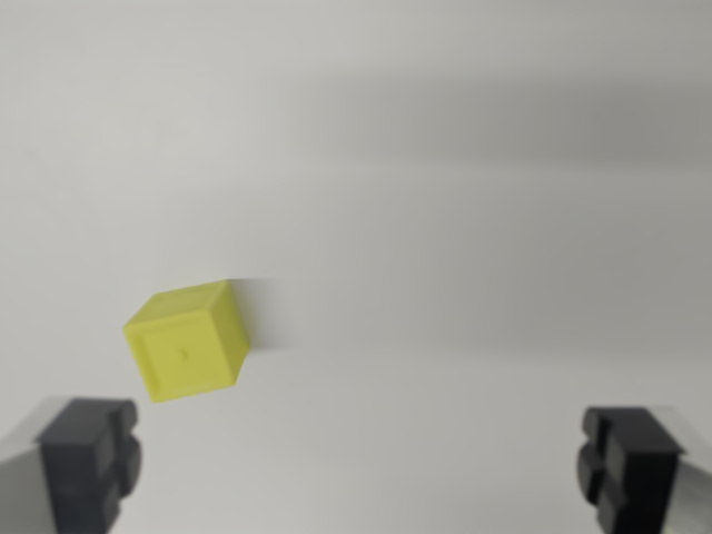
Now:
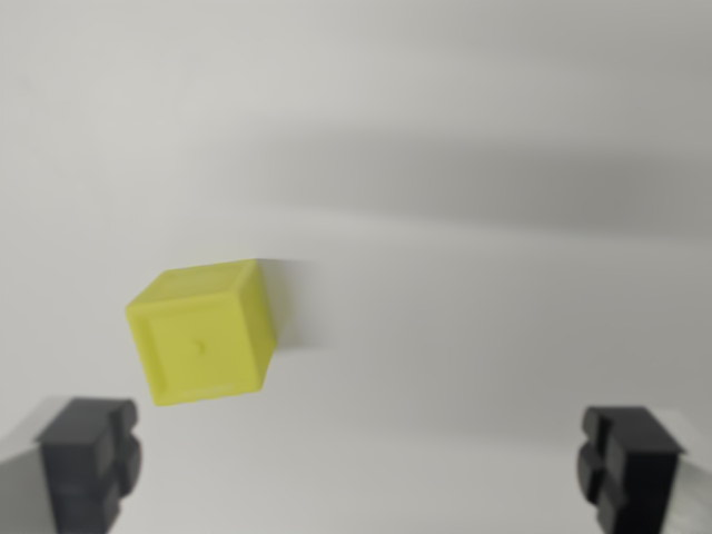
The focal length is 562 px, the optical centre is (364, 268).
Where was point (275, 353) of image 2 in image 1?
[249, 354]
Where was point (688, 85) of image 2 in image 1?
[563, 116]
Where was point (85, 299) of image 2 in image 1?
[92, 321]
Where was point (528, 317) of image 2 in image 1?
[455, 312]
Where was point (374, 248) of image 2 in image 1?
[322, 264]
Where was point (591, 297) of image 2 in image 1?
[504, 292]
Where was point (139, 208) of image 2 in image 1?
[130, 245]
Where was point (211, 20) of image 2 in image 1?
[175, 94]
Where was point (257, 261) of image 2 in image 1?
[228, 281]
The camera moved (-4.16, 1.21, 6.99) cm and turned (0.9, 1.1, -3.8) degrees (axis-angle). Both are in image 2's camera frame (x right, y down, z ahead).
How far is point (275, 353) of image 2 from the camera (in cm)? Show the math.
Match in image 1: (249, 354)
Lens distortion: small
With the camera's turn undone = (249, 354) rotated by (-0.9, -1.1, 3.8) degrees = (232, 355)
Shift in x = 232 - 275 = -43 px
Pixels from centre = 232 - 364 = -132 px
Depth = (focal length * move right - pixels from centre * move ahead) / shift = (562 * (-4.16) - (-132) * 6.99) / (-43) = (-2337.92 - (-922.68)) / (-43) = -1415.24 / (-43) = 32.9 cm
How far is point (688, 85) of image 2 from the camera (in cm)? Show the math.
Match in image 1: (563, 116)
Lens distortion: small
With the camera's turn undone = (563, 116) rotated by (-0.9, -1.1, 3.8) degrees = (559, 139)
Shift in x = 559 - 688 = -129 px
Pixels from centre = 559 - 364 = 195 px
Depth = (focal length * move right - pixels from centre * move ahead) / shift = (562 * (-4.16) - 195 * 6.99) / (-129) = (-2337.92 - 1363.05) / (-129) = -3700.97 / (-129) = 28.7 cm
